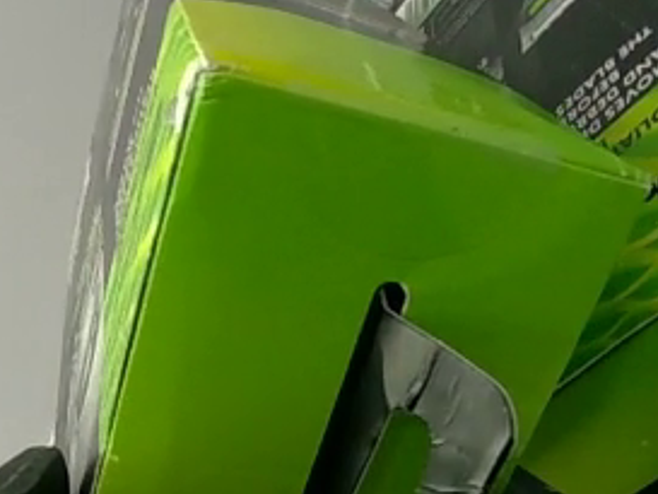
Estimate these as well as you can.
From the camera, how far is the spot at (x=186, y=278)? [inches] 4.1 in.
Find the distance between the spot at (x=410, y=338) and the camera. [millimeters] 109 mm.
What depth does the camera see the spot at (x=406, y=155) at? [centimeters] 10.4 cm.
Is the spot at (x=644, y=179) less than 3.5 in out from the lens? No.
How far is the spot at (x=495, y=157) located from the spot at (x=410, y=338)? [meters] 0.022 m.
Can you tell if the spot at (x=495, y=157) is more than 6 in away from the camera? No.
